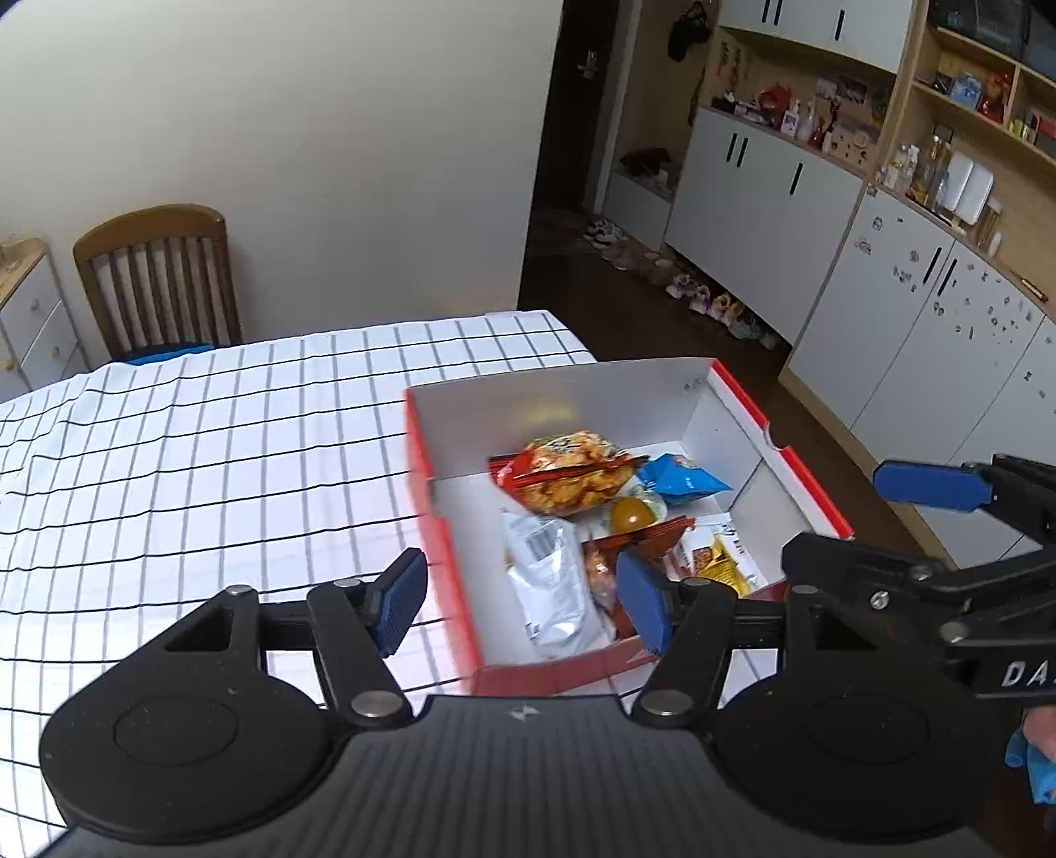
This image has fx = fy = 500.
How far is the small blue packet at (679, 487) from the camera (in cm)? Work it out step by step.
Real size: about 3.7 cm
Edge pixels: (670, 503), (693, 466)
Size in the image = sqrt((693 - 670)^2 + (503 - 466)^2) = 44 px
Depth = focal length * real size / size in the image = 500 * 3.7 / 44 = 42.0 cm
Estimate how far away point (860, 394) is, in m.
1.557
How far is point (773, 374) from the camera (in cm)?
197.8
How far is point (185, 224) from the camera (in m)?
0.801
